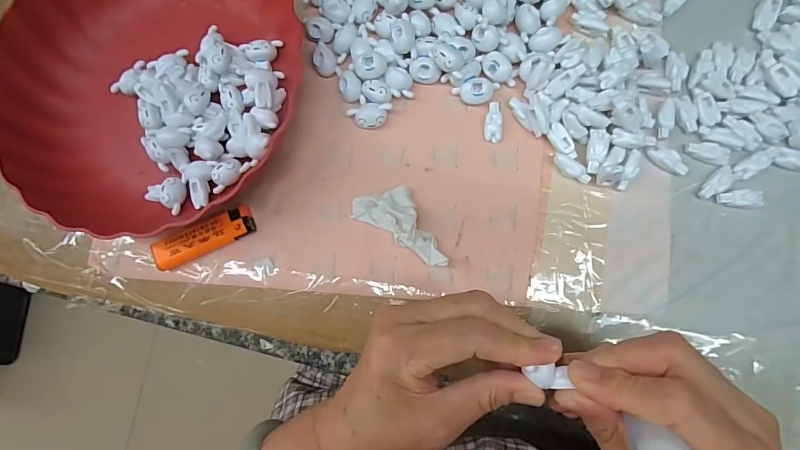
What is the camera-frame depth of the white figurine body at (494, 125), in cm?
30.4
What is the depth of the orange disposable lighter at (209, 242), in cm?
31.7
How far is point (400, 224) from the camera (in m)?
0.284
